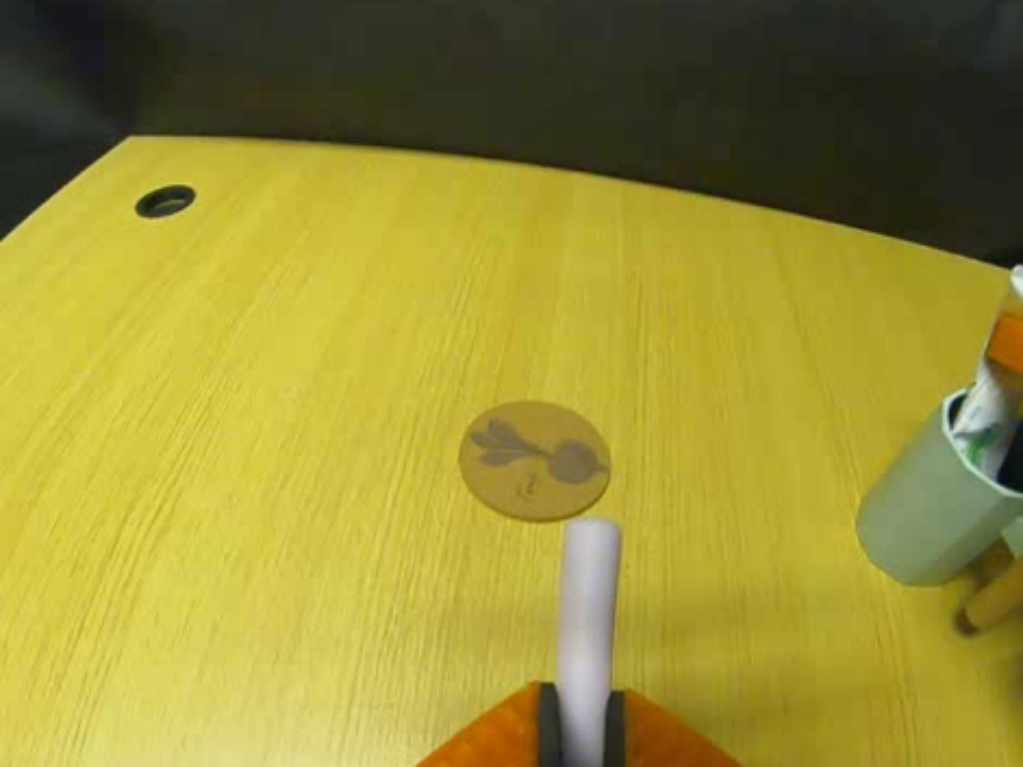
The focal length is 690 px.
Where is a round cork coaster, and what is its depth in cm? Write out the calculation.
Position in the image: (528, 450)
Edge pixels: (459, 460), (609, 460)
Span in pixels = 609 - 459 = 150 px
Actual span: about 8.3 cm
Depth = focal length * actual span / span in pixels = 690 * 8.3 / 150 = 38.2 cm
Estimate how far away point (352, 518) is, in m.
0.331
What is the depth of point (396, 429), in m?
0.377
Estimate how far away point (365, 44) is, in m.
0.478
